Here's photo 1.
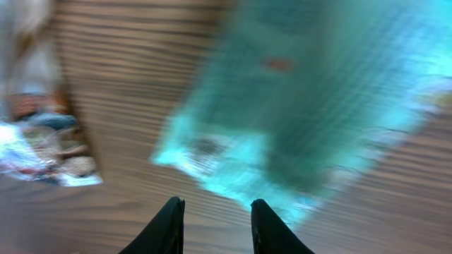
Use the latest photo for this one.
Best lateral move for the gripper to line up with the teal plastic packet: right.
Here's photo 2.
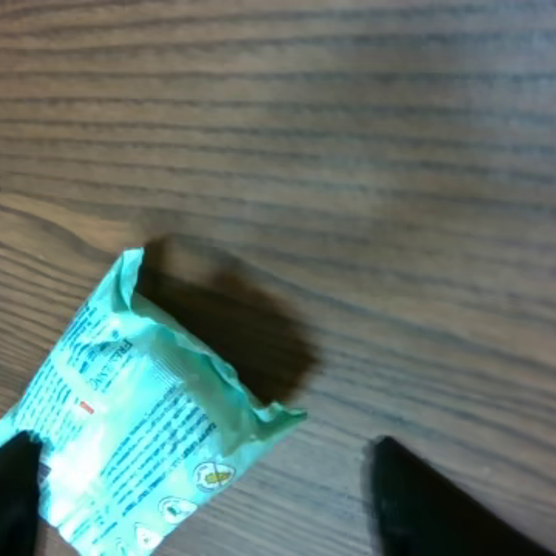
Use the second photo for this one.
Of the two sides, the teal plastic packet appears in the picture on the left.
